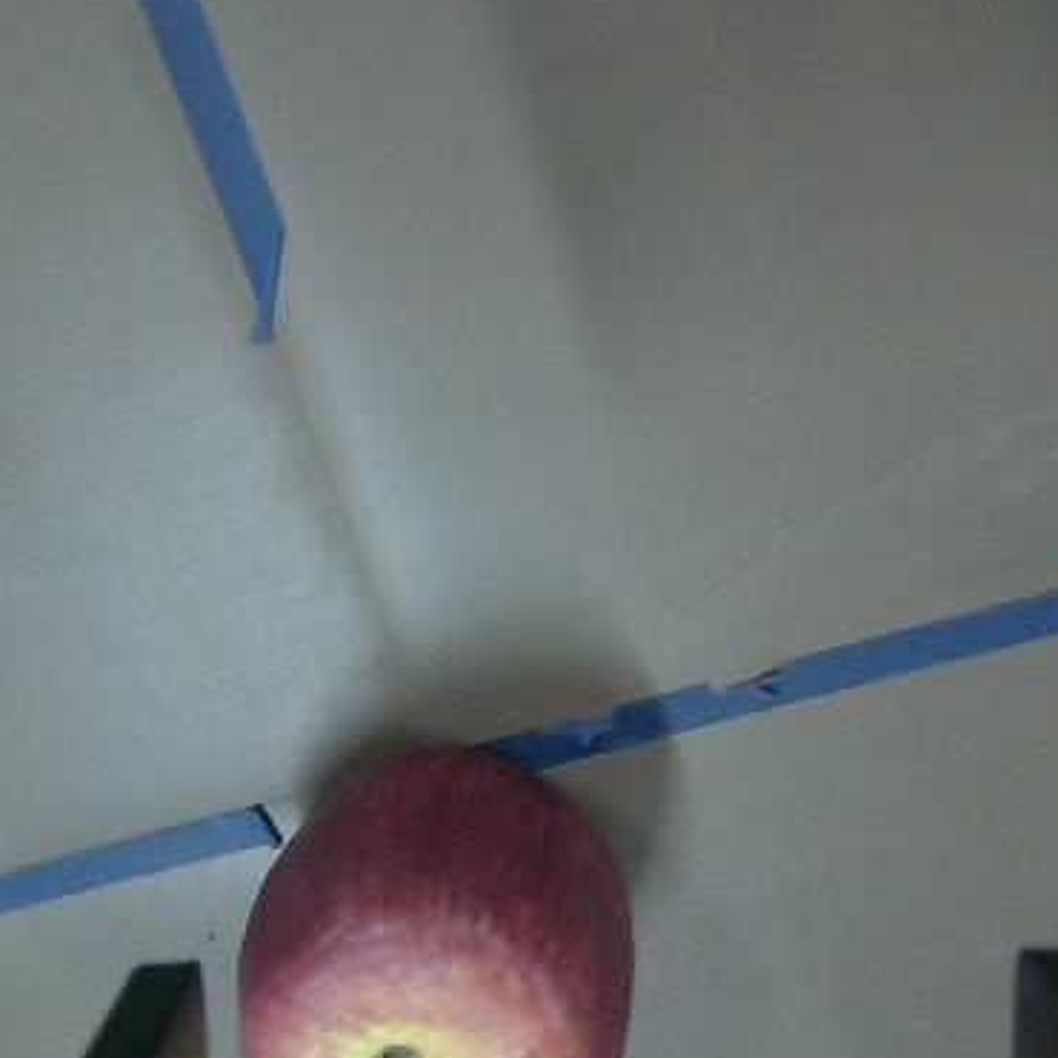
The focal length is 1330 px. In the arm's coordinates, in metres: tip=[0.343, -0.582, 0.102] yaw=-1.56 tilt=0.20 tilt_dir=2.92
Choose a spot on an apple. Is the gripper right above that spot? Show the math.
Apple: at (436, 942)
Where the gripper would land: (587, 625)
Error right in the picture ~ -0.025 m
Error up in the picture ~ -0.032 m
Picture right, in the arm's axes = (cos(yaw), sin(yaw)) = (cos(-1.56), sin(-1.56)) = (0.011, -1.000)
Picture up, in the arm's axes = (-sin(yaw), cos(yaw)) = (1.000, 0.011)
Move = error right * picture right + error up * picture up = -0.025 * (0.011, -1.000) + (-0.032) * (1.000, 0.011) = (-0.032, 0.025) m
Target = tip + move = (0.343, -0.582) + (-0.032, 0.025) = (0.311, -0.557) m
Length of the move = sqrt((-0.032)**2 + 0.025**2) = 0.041 m
Lined up (within 0.02 m)? 0.041 >= 0.02, so no
